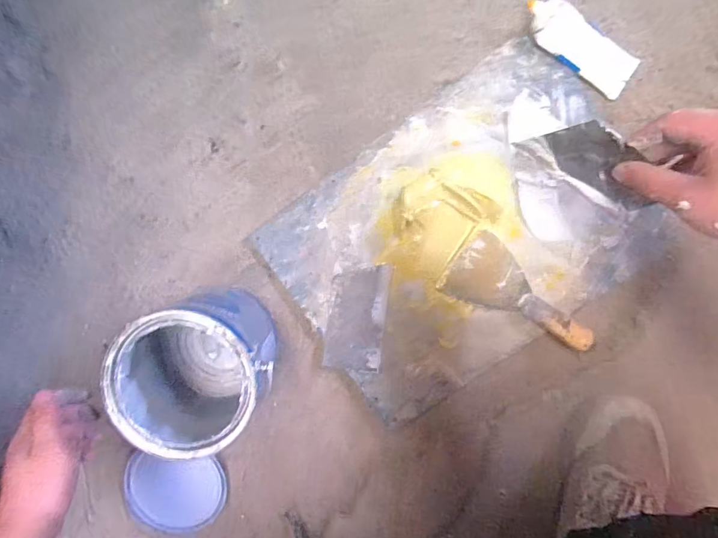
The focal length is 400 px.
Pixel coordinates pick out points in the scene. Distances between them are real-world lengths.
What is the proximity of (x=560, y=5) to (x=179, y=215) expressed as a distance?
53.1cm

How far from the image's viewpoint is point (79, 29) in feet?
1.697

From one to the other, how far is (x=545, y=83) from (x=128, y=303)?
2.007 ft

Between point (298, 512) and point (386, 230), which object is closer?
point (386, 230)

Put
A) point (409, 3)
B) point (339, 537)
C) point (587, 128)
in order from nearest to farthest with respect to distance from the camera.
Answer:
point (587, 128) → point (409, 3) → point (339, 537)

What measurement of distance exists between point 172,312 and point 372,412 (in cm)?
29.9

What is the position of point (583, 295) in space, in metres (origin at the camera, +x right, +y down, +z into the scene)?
(0.280, 0.034, 0.536)

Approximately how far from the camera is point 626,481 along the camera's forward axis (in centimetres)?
46.9

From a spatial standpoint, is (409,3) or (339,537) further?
(339,537)

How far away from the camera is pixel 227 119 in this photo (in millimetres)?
520

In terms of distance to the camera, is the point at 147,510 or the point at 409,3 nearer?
the point at 409,3

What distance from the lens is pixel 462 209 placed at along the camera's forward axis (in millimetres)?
511

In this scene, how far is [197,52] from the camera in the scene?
51.1 centimetres

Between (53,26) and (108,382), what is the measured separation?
1.631ft

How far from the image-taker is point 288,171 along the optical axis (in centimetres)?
52.4

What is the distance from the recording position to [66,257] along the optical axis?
1.786 ft

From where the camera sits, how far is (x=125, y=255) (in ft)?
1.787

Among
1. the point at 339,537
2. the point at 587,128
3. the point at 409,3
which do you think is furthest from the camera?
the point at 339,537

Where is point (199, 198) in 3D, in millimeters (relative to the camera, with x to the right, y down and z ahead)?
(-220, -97, 533)

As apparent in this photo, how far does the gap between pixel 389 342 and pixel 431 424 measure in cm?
12.7

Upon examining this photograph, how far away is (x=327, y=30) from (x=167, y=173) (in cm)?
28.2

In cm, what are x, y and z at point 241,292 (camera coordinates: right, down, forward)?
(-15.6, 3.0, 51.8)

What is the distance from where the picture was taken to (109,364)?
388mm
